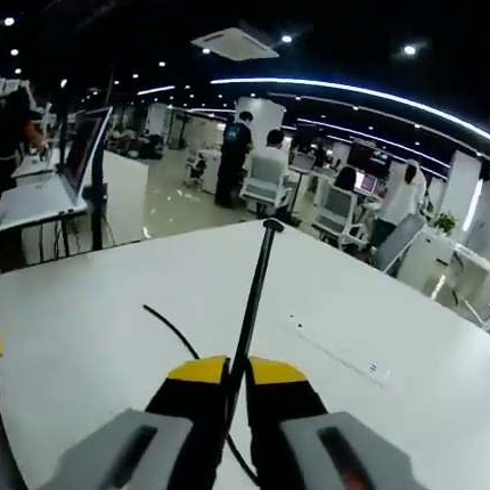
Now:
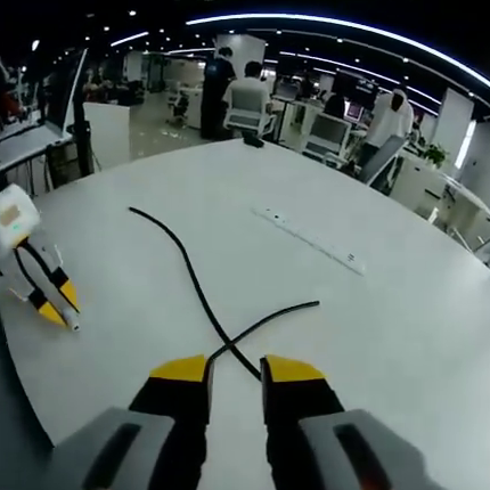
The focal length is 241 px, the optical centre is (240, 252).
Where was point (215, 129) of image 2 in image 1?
[230, 196]
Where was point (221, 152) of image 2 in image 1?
[239, 236]
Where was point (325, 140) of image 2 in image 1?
[338, 216]
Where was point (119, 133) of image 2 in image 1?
[134, 191]
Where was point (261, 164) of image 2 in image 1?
[280, 253]
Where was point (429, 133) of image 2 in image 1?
[437, 198]
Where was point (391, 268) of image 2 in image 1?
[409, 372]
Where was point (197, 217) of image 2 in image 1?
[214, 321]
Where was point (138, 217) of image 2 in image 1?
[150, 313]
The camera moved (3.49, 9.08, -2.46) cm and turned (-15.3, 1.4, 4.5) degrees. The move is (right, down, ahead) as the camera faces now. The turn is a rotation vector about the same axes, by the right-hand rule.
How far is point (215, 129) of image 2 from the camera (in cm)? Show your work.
Same point in image 1: (230, 196)
Lens distortion: too large to triangulate
Depth ≈ 335.7 cm
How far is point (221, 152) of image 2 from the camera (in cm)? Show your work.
Same point in image 1: (239, 236)
Lens distortion: too large to triangulate
Depth ≈ 87.6 cm
